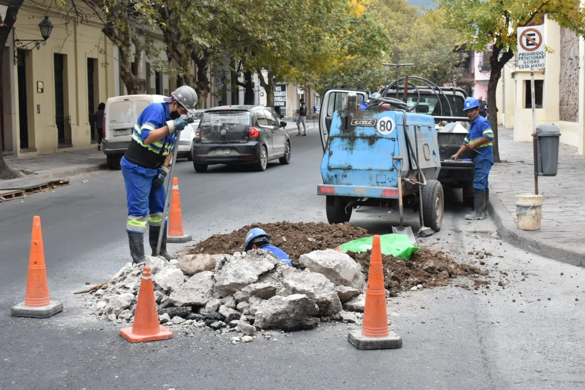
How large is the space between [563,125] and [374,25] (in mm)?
19192

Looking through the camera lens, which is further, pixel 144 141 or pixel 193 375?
pixel 144 141

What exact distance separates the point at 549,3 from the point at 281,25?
43.6 ft

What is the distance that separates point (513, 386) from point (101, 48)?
24415mm

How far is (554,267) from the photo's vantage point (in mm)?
8345

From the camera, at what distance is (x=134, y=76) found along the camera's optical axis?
22.3 metres

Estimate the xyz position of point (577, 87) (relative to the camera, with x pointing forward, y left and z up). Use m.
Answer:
(27.40, -10.22, 3.84)

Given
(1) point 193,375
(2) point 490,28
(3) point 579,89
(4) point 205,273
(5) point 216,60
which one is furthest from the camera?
(5) point 216,60

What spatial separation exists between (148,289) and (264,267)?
1.06 meters

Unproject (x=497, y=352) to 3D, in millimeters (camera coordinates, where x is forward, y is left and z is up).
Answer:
(5412, -1448, -1113)

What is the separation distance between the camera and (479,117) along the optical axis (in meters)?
11.9

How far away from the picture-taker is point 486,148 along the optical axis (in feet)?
38.2

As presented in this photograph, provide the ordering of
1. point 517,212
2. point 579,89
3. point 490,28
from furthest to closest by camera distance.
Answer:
point 579,89 > point 490,28 > point 517,212

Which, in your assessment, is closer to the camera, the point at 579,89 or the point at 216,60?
the point at 579,89

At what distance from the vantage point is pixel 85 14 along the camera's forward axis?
2056 cm

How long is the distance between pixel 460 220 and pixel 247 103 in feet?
94.4

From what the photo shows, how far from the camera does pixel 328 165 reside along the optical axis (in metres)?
10.4

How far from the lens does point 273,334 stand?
19.1ft

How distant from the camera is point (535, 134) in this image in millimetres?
11238

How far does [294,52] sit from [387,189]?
76.6 ft

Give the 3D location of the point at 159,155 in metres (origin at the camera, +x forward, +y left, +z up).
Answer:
(7.96, 1.37, 0.41)

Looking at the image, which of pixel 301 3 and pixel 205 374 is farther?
pixel 301 3

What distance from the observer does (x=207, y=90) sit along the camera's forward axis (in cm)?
2768
